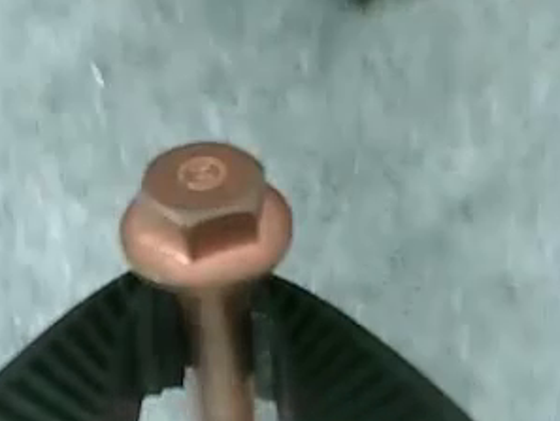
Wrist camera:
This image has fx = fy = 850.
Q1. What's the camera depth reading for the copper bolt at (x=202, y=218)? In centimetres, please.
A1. 11.2

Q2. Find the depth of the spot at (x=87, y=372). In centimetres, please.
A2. 10.6

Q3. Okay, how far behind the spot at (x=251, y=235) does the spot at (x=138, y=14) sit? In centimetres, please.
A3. 10.2

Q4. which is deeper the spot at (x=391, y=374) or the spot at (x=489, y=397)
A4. spot at (x=489, y=397)

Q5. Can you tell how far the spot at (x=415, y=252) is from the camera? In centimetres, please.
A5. 23.9

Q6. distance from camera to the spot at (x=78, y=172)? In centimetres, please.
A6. 23.0

